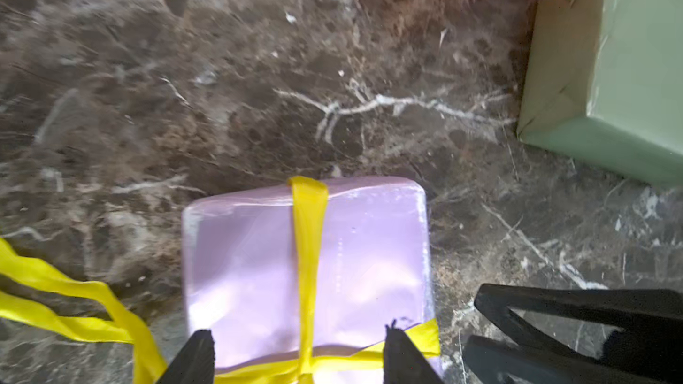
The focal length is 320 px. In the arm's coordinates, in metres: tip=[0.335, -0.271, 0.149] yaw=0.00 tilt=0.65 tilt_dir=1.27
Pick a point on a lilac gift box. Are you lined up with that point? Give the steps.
Lilac gift box: pixel (240, 260)
Spot straight below the gripper: (270, 300)
Gap right in the image ≈ -0.015 m
Gap up in the image ≈ 0.018 m
Image right, in the arm's axes = (cos(yaw), sin(yaw)) = (cos(0.00), sin(0.00)) = (1.000, 0.000)
Image up, in the arm's axes = (-sin(yaw), cos(yaw)) = (0.000, 1.000)
Move = gap right · image right + gap up · image up = -0.015 · (1.000, 0.000) + 0.018 · (0.000, 1.000) = (-0.015, 0.018) m
New position = tip + move = (0.335, -0.271) + (-0.015, 0.018) = (0.320, -0.253) m
Length of the move = √((-0.015)² + 0.018²) = 0.023 m
Lined up (within 0.02 m)? 0.023 ≥ 0.02, so no
